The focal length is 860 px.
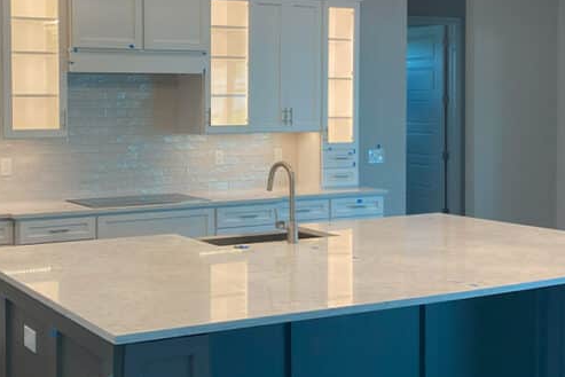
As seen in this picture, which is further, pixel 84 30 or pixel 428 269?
pixel 84 30

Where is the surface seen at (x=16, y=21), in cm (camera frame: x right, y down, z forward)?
(-167, -106, 524)

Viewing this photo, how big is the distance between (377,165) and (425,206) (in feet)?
3.74

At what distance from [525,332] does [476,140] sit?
13.0 feet

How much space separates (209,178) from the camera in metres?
6.53

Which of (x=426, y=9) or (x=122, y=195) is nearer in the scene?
(x=122, y=195)

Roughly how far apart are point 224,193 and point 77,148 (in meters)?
1.16

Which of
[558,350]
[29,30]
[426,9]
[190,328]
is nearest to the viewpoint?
[190,328]

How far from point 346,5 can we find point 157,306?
4593 mm

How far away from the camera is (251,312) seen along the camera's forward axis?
8.72 feet

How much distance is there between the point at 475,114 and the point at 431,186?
0.78 meters

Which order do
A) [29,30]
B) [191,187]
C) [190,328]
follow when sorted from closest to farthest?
[190,328] < [29,30] < [191,187]

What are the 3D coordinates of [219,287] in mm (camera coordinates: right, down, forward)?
(-220, 339, 2988)

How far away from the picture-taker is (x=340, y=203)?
659 centimetres

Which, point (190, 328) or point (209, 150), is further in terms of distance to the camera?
point (209, 150)

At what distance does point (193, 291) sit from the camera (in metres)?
2.91

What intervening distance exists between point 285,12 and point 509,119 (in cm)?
281

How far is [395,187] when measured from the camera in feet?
24.6

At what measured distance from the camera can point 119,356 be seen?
2486 millimetres

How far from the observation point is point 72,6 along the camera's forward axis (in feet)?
17.4

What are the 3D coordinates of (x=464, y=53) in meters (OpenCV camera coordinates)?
(1.63, -1.23, 8.00)

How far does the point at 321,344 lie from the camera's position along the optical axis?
3557 mm

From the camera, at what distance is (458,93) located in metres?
8.09
